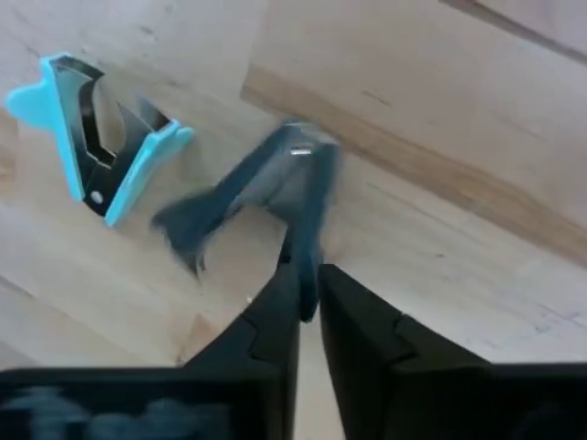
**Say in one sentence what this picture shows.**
A dark gripper is reaching toward a dark blue staple remover on a pale wooden surface, with a light blue one lying nearby.

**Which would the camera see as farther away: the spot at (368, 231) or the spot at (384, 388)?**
The spot at (368, 231) is deeper.

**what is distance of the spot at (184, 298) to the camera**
I'd say 161 mm.

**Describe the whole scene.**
The camera looks down on a pale wooden surface with a browner strip running across it. Two staple removers are in view, a light blue one with shiny metal jaws on the left and a blurry dark blue one near the middle. The black fingers of a gripper reach in from the bottom, with their tips at the dark blue one.

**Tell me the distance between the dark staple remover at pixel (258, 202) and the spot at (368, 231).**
About 36 mm.

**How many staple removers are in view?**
Two staple removers.

